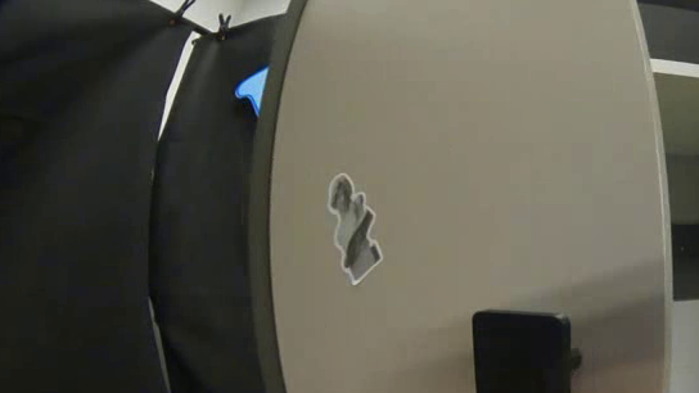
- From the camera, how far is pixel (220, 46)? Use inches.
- 38.2 in.
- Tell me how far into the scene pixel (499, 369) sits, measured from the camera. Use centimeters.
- 11.6 cm.
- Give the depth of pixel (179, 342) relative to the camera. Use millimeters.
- 814 mm.
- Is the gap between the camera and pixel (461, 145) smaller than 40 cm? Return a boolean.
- True
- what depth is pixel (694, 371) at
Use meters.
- 0.335 m.
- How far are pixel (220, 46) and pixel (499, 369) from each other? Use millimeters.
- 1076 mm.
